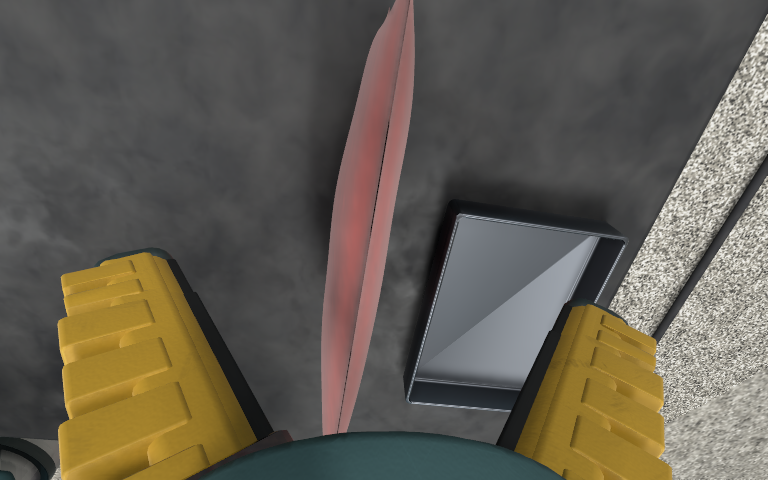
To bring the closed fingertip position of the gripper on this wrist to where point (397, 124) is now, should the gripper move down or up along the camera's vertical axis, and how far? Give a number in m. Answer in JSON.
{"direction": "up", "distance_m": 0.066}

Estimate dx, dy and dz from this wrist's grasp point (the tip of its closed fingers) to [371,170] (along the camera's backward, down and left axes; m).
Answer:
(-0.022, -0.049, 0.001)

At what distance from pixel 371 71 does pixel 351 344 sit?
0.113 meters

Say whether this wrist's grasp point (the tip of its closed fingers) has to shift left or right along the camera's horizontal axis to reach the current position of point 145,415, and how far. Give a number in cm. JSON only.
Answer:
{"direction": "left", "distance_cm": 3.3}

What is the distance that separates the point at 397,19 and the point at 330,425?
7.74 inches

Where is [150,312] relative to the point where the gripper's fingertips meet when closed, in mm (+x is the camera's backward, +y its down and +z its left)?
(39, -8, 45)

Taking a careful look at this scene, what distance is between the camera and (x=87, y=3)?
0.250 m

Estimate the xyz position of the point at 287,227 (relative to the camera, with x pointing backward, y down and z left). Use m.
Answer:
(-0.331, -0.011, 0.086)

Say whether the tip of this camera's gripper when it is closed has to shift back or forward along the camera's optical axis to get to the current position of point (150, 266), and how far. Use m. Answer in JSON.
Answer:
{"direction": "back", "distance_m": 0.024}

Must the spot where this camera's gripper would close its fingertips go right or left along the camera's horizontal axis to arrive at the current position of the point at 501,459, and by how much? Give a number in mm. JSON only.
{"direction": "right", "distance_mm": 17}

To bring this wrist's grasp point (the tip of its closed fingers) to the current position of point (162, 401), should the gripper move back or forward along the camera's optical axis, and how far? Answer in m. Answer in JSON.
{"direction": "back", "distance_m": 0.056}

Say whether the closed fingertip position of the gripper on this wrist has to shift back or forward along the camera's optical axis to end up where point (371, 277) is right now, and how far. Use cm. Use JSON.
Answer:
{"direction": "forward", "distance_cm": 4.8}

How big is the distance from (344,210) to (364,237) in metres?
0.023

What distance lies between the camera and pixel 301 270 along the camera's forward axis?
35.1 centimetres

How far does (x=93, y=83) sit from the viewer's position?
273 mm

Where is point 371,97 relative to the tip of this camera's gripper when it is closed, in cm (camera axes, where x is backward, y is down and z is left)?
(-2.1, -7.6, 0.1)

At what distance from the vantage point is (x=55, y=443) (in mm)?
639

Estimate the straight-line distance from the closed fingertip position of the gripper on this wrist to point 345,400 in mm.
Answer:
97

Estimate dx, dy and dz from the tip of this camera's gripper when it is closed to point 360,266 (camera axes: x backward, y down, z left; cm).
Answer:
(-3.6, -1.3, 0.6)

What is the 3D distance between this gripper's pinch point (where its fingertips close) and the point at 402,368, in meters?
0.322
